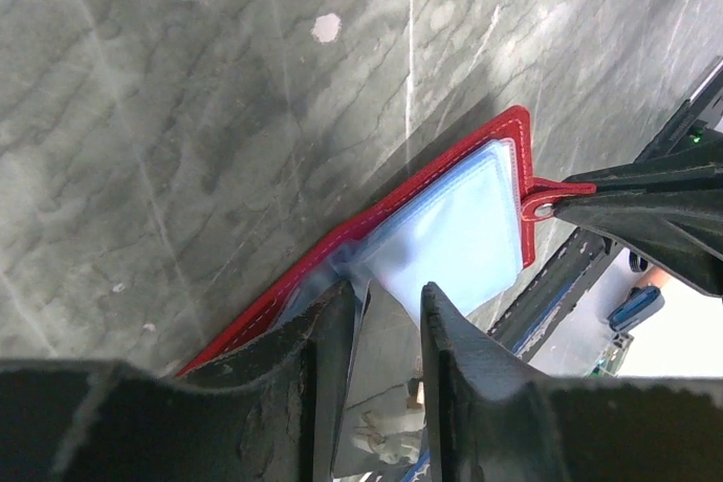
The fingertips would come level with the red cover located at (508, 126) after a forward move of 43 mm.
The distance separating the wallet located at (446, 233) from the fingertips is 28 mm.
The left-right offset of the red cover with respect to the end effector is 41 mm right.
